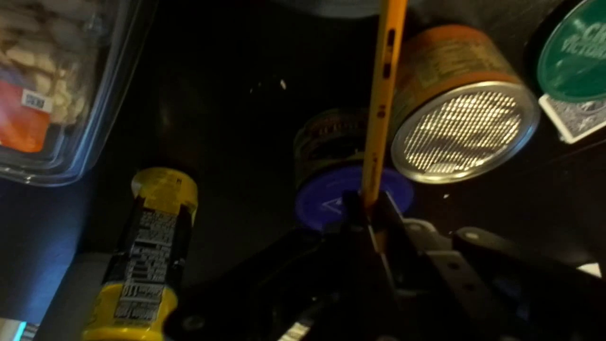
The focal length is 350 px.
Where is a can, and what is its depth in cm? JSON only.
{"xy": [135, 302], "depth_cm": 23.1}
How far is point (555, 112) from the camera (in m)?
0.259
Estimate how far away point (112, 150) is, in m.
0.285
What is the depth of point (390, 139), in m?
0.205
